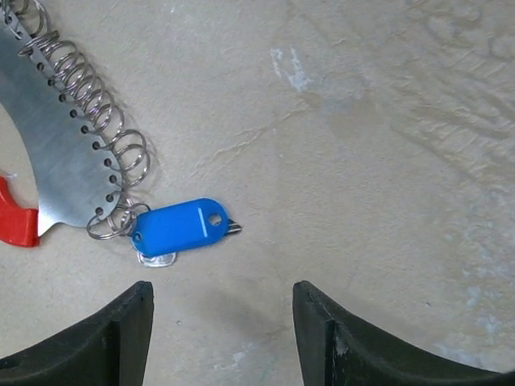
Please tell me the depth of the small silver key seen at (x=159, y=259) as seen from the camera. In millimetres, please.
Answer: Maybe 199 mm.
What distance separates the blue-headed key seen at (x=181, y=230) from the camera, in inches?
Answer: It's about 7.6 in away.
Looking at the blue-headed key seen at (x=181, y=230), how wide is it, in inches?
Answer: About 0.9 in across.
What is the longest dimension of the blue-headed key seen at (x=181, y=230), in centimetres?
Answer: My estimate is 5.0 cm.
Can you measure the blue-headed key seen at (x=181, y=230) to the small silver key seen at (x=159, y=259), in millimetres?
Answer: Roughly 20 mm.
